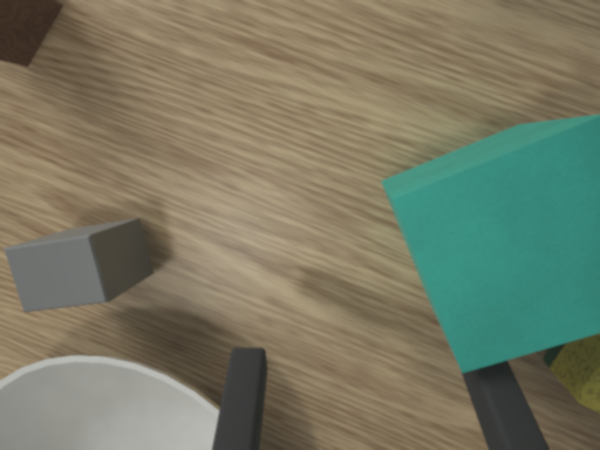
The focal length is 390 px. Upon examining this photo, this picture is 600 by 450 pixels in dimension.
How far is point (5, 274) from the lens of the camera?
208mm

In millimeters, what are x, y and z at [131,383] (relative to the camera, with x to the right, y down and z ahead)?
(-86, 81, 202)

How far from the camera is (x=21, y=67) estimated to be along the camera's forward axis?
184mm

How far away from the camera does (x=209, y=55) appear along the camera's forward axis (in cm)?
17.1

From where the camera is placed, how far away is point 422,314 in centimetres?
18.0

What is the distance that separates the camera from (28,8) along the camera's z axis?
16.3cm

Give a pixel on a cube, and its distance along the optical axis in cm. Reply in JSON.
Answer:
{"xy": [508, 238], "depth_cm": 11.2}

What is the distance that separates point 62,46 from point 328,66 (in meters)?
0.12

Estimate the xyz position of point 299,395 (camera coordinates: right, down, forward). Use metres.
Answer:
(0.000, 0.085, 0.198)

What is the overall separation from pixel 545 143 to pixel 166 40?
152mm

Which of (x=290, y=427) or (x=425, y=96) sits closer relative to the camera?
(x=425, y=96)

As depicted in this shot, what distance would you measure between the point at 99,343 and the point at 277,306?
3.93 inches

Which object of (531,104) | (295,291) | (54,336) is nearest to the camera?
(531,104)

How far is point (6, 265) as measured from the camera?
0.679 feet

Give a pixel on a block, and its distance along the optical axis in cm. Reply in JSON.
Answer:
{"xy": [80, 265], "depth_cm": 15.7}

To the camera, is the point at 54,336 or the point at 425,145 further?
the point at 54,336

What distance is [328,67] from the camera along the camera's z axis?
16.5 centimetres

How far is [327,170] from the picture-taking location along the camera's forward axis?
17.4cm

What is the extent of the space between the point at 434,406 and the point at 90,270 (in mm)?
165
